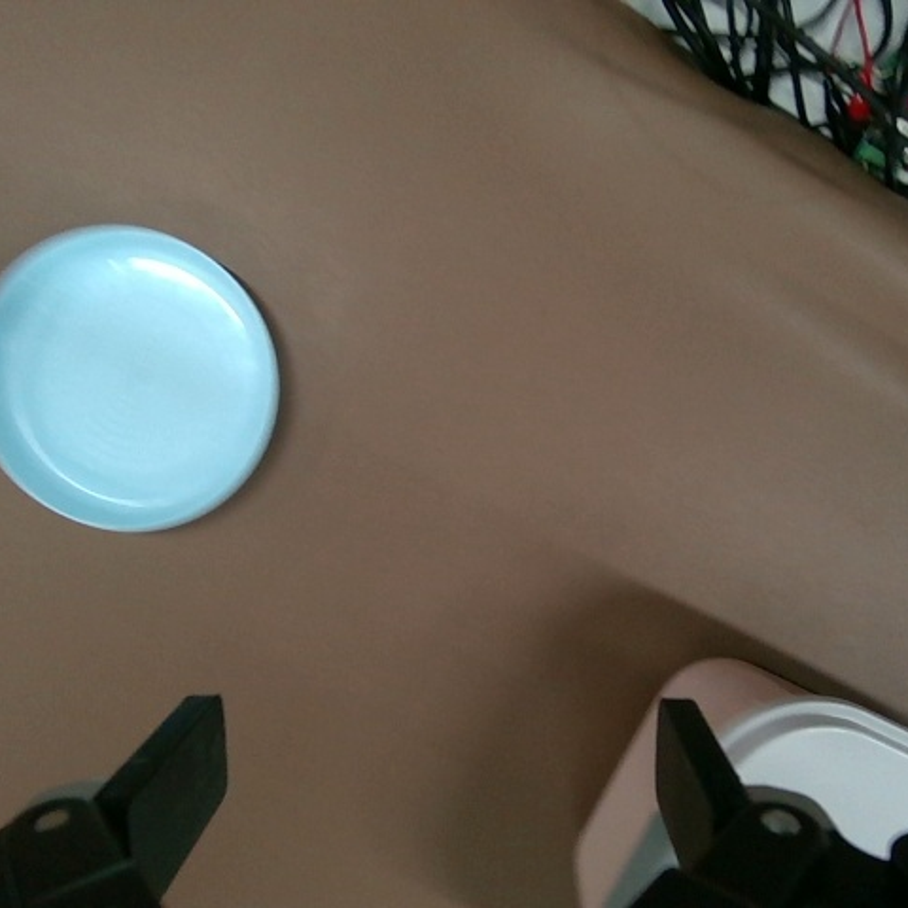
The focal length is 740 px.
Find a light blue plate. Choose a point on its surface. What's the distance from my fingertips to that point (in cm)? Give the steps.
Where the fingertips would meet: pixel (440, 739), depth ≈ 16.4 cm
Light blue plate: pixel (125, 367), depth ≈ 46.2 cm
Ahead = object depth − fingertip depth = 46.2 − 16.4 = 29.8 cm
Right of the fingertips ≈ -21.8 cm
Down from the fingertips ≈ -12.2 cm
Straight-line distance = √(ahead² + right² + down²) = √(29.8² + (-21.8)² + (-12.2)²) = 38.9 cm
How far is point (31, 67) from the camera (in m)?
0.447
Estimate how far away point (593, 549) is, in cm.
49.0
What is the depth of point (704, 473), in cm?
48.9
